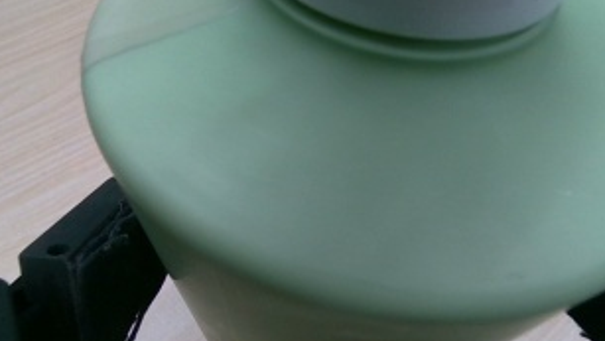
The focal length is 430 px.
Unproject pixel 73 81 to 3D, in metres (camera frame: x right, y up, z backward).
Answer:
(-0.161, 0.063, -0.303)

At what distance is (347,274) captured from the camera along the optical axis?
45mm

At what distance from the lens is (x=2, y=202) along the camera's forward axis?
24.6cm

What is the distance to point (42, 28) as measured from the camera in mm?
335

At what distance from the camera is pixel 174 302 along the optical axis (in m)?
0.217

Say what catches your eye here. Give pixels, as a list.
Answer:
- bottle [385,174]

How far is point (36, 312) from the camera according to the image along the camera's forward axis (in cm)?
6.7

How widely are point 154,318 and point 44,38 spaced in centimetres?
24.4

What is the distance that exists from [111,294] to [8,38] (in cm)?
34.0

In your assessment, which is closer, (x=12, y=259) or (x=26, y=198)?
(x=12, y=259)

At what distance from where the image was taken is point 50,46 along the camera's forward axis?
323 millimetres

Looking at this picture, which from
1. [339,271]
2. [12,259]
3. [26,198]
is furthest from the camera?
[26,198]

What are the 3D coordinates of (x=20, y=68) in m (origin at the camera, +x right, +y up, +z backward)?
(-0.203, 0.074, -0.308)

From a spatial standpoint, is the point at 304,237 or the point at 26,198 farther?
the point at 26,198

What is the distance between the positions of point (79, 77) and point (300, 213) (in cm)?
31.2

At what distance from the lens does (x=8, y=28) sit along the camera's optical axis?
0.333m

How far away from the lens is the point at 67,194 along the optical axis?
25.1 cm
